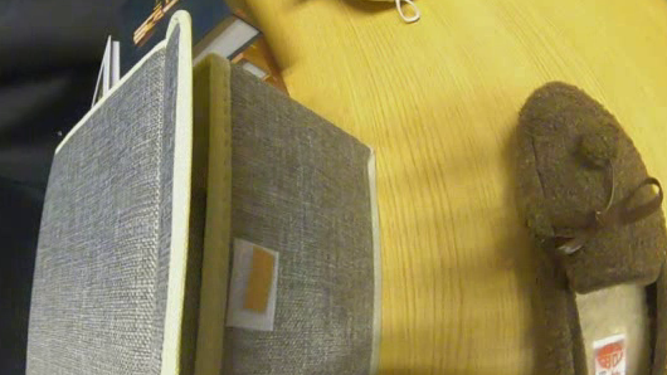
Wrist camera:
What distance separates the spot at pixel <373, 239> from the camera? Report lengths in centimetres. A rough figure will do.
31 cm.
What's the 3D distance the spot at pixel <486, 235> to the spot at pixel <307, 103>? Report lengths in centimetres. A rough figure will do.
24 cm.
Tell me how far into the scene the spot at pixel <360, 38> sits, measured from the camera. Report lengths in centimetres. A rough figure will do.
41 cm.
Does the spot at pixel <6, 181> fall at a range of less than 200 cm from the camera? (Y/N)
Y.
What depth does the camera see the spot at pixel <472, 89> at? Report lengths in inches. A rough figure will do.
12 in.
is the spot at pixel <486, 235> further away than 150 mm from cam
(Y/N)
Y.
